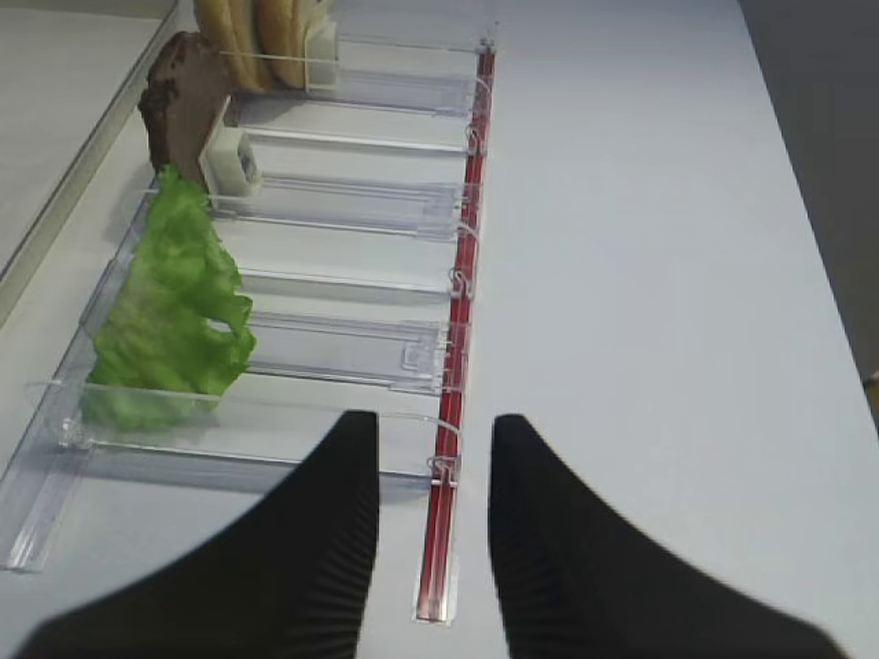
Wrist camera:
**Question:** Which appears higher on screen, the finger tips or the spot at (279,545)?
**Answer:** the finger tips

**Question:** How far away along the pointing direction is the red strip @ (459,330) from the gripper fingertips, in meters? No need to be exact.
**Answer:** 0.21 meters

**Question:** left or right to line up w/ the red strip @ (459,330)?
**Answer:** right

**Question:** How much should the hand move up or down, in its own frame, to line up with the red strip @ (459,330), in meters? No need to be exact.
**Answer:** down by 0.07 meters

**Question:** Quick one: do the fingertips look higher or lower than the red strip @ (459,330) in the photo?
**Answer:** lower

